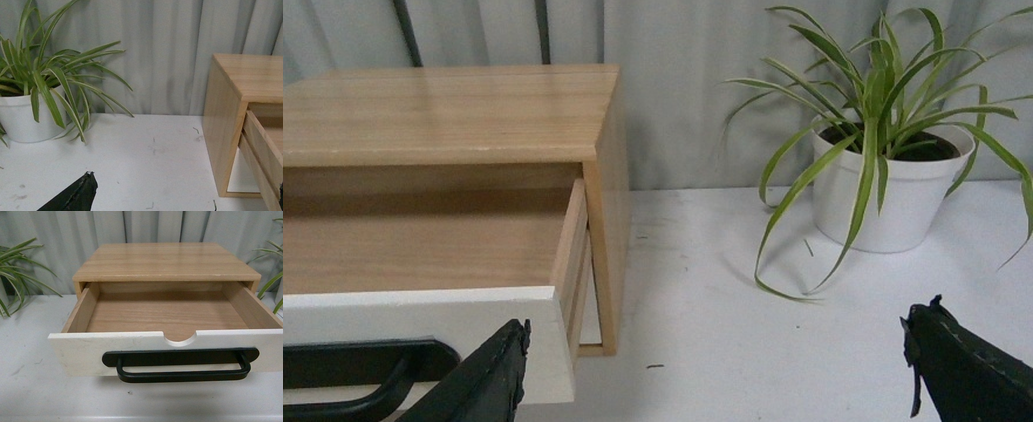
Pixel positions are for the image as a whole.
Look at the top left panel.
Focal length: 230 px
Prompt: How far is the potted spider plant near x=32, y=96 from the end of the gripper fingers, in millimetres? Return JSON.
Response: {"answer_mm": 406}

